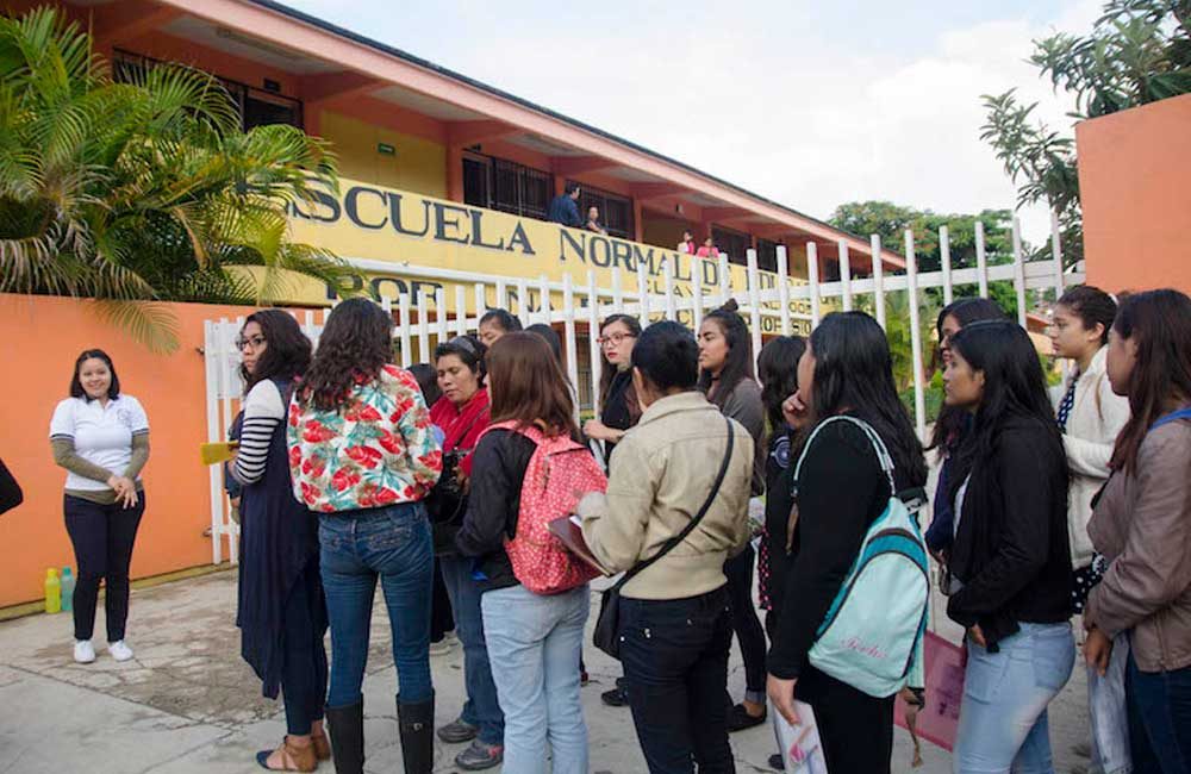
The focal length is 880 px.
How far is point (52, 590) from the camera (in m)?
6.199
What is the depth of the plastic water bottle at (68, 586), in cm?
624.2
